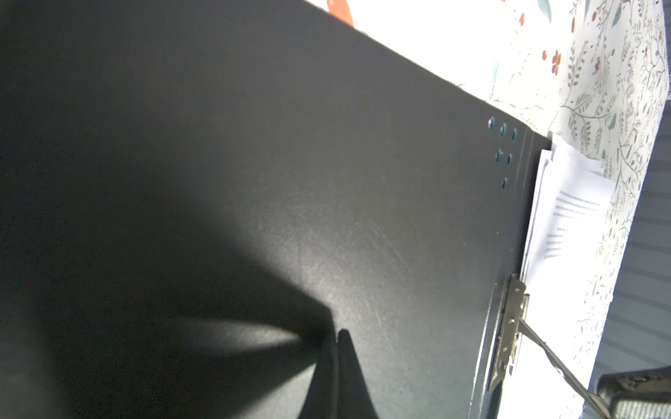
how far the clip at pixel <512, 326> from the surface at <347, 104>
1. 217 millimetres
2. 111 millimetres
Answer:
1. 217 millimetres
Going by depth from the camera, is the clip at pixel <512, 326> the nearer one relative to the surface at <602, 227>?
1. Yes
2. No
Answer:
1. Yes
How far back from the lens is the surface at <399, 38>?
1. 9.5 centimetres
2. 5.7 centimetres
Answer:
1. 9.5 centimetres
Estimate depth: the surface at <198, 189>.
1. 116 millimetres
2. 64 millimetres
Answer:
2. 64 millimetres
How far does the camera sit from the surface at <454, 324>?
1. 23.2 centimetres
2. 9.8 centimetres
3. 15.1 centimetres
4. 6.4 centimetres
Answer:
3. 15.1 centimetres
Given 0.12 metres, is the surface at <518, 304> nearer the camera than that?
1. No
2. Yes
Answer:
1. No
